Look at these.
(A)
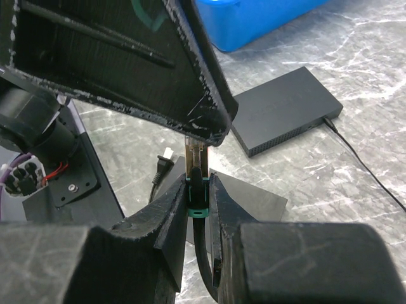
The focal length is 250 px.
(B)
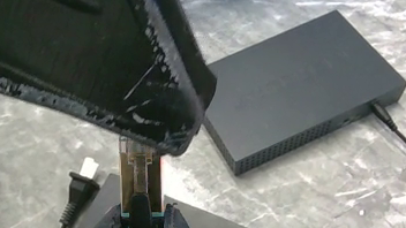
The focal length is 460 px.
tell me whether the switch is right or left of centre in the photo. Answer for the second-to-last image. right
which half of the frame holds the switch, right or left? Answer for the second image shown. right
